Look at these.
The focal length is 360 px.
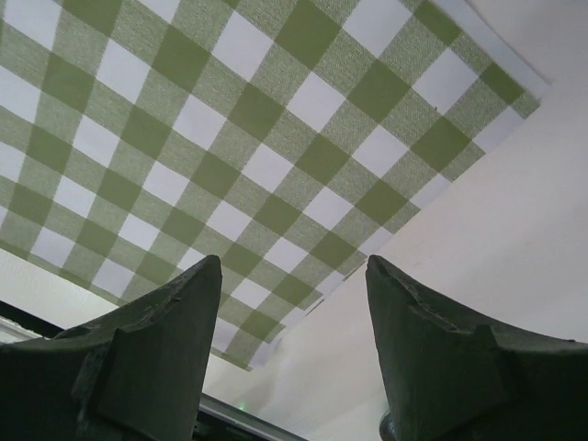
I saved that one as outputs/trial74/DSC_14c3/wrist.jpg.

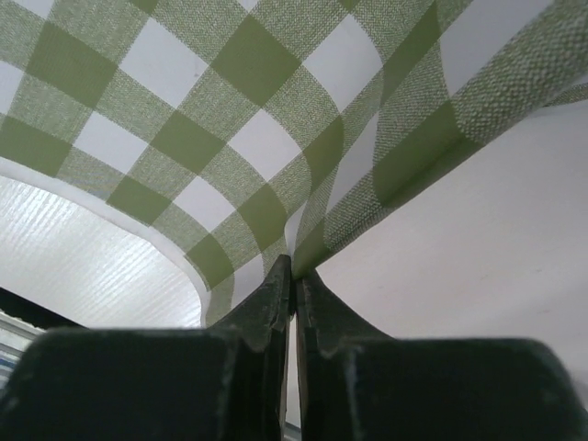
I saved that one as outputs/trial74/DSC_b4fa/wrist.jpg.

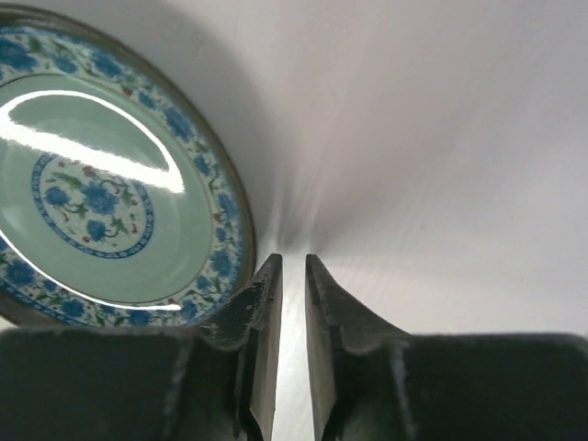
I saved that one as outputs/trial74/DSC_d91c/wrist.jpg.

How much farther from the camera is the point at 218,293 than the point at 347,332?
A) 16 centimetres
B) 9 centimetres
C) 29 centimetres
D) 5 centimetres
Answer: B
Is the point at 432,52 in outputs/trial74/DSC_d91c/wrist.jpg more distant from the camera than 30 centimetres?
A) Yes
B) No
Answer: B
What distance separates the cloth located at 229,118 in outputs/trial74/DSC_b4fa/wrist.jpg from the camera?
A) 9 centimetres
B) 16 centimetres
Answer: B
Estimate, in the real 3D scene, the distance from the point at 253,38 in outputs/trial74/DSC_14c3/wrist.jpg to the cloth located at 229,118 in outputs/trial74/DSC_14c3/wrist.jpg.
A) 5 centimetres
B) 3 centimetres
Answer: A
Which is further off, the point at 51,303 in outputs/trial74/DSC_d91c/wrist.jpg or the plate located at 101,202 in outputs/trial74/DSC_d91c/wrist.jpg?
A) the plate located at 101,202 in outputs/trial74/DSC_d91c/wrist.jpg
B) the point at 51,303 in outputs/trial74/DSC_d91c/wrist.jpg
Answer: B
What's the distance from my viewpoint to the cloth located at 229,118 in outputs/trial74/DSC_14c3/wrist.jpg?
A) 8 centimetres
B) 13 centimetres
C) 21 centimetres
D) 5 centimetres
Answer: C
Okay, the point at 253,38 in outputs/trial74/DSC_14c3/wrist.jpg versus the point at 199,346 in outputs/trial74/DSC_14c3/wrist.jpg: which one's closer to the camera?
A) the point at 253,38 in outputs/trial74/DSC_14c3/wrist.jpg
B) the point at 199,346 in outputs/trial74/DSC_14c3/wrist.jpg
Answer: B
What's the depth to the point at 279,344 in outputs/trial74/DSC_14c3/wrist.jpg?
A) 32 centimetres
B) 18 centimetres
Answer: A
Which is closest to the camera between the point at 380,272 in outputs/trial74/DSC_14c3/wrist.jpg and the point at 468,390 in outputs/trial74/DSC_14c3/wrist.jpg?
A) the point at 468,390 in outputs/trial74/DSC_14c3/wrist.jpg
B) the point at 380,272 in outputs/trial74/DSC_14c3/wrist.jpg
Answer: A
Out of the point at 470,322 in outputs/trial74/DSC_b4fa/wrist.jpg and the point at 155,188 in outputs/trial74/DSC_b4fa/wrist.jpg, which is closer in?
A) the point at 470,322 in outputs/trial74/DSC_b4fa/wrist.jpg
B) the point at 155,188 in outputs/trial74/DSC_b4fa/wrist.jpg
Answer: B
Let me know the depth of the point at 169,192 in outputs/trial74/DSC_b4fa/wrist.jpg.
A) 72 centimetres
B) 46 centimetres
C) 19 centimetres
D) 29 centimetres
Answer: C
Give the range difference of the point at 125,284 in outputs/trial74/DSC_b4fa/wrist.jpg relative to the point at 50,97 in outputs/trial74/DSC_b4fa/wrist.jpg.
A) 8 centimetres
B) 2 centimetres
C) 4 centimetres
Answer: A
